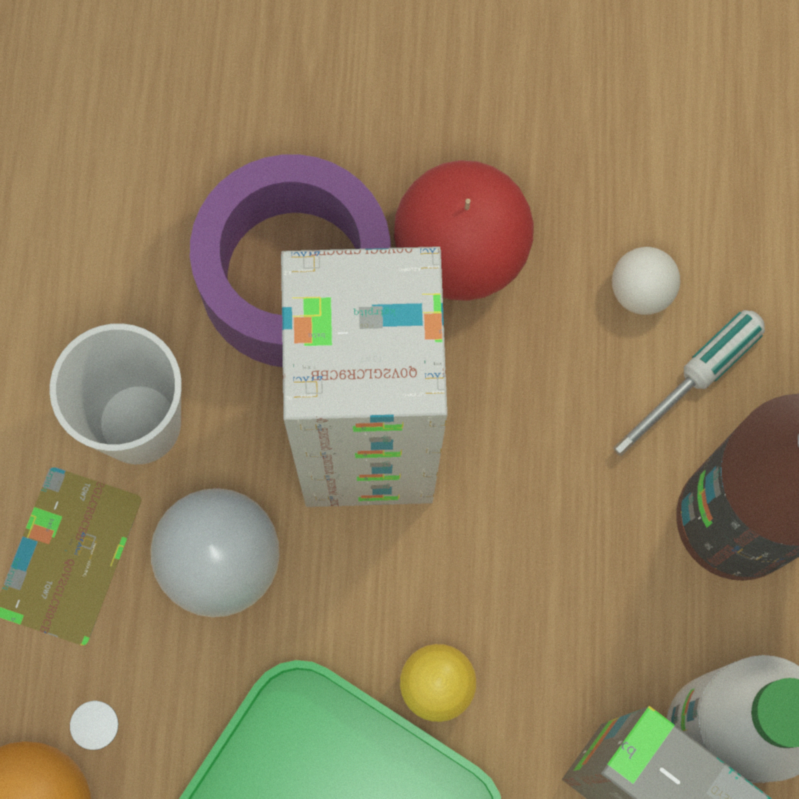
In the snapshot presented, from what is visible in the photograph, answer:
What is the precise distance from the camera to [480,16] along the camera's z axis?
96.2 cm

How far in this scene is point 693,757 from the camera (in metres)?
0.701

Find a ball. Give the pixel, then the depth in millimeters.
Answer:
(215, 552), 817 millimeters

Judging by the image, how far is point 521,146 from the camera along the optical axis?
943 millimetres

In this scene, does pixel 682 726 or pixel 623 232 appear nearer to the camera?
pixel 682 726

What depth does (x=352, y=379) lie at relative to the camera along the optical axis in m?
0.692

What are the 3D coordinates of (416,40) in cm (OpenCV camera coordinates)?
(1.0, -21.1, 95.8)

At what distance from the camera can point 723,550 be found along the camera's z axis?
82.7 cm

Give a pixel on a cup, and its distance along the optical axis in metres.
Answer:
(119, 393), 0.900 metres

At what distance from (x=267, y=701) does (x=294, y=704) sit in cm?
1.4

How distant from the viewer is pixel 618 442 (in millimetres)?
901

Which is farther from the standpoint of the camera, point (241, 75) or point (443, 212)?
point (241, 75)

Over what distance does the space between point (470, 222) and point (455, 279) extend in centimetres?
3.2

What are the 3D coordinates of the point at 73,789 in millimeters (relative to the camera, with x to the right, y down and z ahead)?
(-161, 192, 804)

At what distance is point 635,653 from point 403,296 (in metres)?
0.278

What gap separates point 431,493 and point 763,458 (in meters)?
0.197

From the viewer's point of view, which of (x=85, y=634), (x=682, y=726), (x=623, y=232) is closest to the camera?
(x=682, y=726)

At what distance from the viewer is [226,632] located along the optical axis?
0.873 metres

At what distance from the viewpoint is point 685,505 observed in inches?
34.04
